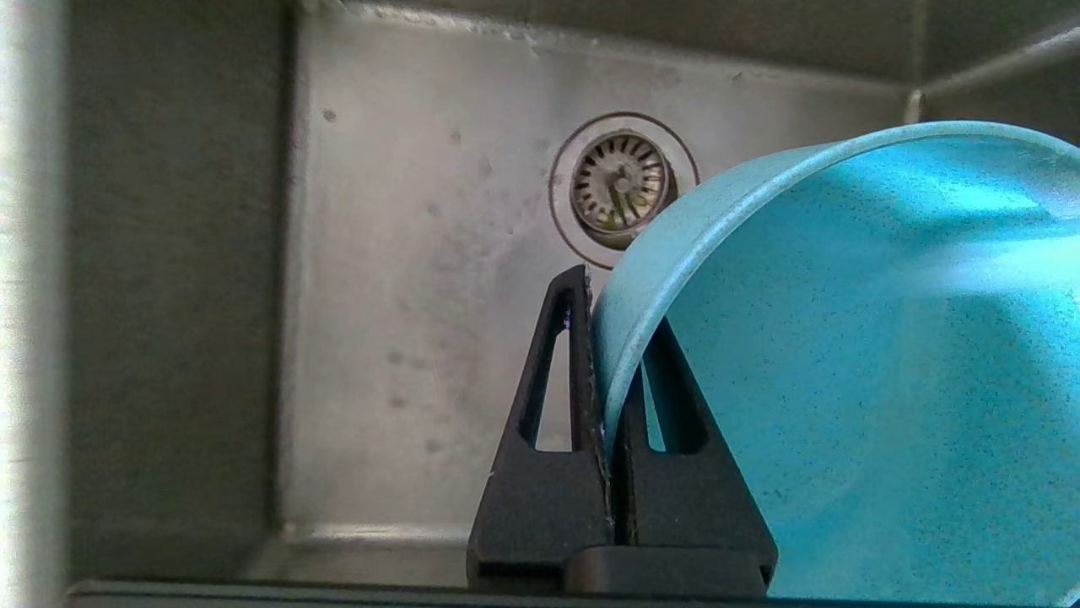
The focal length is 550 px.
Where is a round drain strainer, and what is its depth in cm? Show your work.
Location: (624, 171)
Edges: (560, 232), (666, 128)
Size in pixels = √((666 - 560)² + (232 - 128)²) = 148 px
True size ≈ 10.2 cm
Depth = focal length · true size / size in pixels = 550 · 10.2 / 148 = 37.9 cm
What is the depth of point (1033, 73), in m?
0.345
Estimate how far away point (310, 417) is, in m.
0.373
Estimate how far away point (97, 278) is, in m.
0.184
